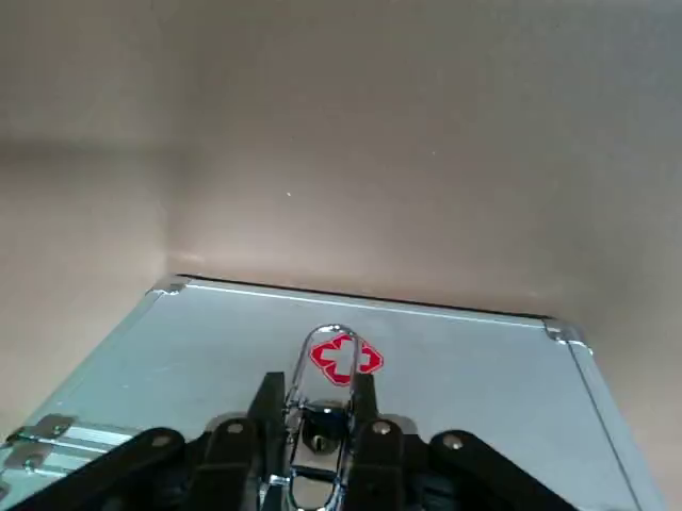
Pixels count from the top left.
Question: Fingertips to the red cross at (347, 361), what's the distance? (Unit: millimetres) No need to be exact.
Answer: about 38 mm

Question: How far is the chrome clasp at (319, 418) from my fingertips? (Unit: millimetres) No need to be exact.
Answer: about 12 mm

